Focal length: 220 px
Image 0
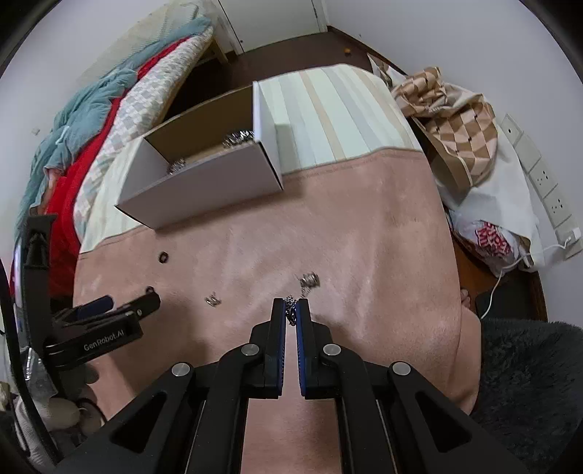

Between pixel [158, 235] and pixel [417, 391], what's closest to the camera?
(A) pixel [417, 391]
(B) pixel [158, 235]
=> A
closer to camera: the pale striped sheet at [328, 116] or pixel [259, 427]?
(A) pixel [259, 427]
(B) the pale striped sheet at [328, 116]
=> A
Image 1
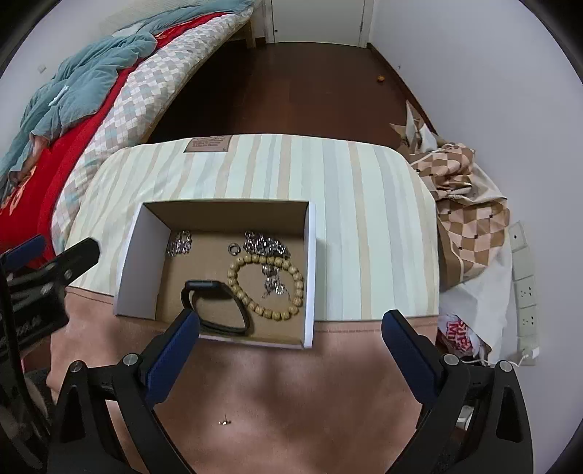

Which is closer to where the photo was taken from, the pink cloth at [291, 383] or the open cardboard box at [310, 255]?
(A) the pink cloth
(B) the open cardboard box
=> B
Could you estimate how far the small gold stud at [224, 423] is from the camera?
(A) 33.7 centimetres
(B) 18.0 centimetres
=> B
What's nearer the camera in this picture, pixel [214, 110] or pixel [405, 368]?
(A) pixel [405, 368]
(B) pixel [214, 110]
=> A
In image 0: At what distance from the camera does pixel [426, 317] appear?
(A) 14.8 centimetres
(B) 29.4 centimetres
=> A
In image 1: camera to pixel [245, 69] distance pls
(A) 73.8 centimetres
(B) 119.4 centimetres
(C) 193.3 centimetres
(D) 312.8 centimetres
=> B
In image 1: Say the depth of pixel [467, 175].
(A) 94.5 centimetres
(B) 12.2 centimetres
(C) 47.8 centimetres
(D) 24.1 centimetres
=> C
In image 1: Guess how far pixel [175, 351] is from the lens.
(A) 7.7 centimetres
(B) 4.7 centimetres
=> A
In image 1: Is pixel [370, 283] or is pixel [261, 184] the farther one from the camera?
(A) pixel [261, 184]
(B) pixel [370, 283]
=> A
